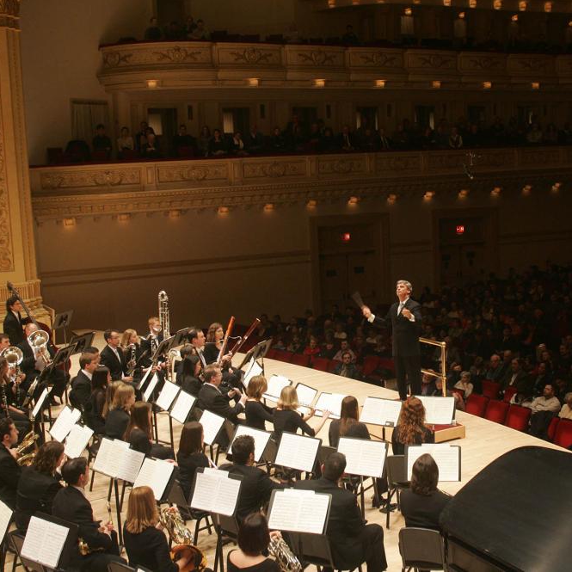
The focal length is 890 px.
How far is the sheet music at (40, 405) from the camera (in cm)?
864.8
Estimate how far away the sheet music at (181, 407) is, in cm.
848.4
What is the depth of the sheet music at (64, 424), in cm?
793.4
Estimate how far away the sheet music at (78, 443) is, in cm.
747.7
